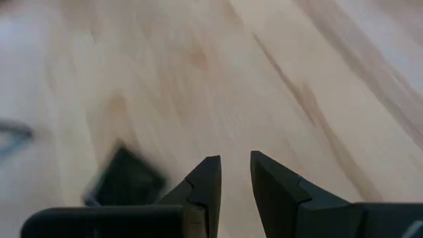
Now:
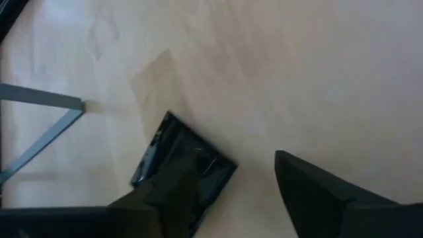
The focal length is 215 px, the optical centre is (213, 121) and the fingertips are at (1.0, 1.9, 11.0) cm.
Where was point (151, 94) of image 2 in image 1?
[106, 129]
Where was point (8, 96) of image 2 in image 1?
out of view
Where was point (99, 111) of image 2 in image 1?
[49, 140]
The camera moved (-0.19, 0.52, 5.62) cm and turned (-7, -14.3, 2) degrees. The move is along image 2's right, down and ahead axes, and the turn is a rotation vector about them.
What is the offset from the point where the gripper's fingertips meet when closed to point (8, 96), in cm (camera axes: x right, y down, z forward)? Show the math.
Match in image 1: out of view, so can't triangulate
Depth: about 17.4 cm
Right of the camera: about -16.8 cm
Down from the camera: about -2.0 cm
Offset = (right, down, depth) - fingertips = (-16.8, -2.0, 17.4) - (1.0, 1.9, 11.0) = (-17.8, -3.9, 6.4) cm
Between the fingers? no
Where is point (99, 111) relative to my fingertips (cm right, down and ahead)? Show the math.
Match in image 1: (49, 140)
Lens distortion: small
With the camera's turn undone = (49, 140) rotated by (7, 14.3, -2) degrees = (122, 117)
Parallax in x = 122 - 99 = 23 px
Pixels from centre = 122 - 213 = -91 px
Depth = (focal length * move right - pixels from centre * move ahead) / parallax = (215 * (-0.19) - (-91) * 5.62) / 23 = (-40.85 - (-511.42)) / 23 = 470.57 / 23 = 20.5 cm
Right of the camera = (x - centre x) * depth / focal length = (99 - 213) * 20.5 / 215 = -10.9 cm
Down from the camera = (y - centre y) * depth / focal length = (111 - 121) * 20.5 / 215 = -1.0 cm
Offset = (right, down, depth) - fingertips = (-10.9, -1.0, 20.5) - (1.0, 1.9, 11.0) = (-11.9, -2.9, 9.5) cm
Between the fingers? no
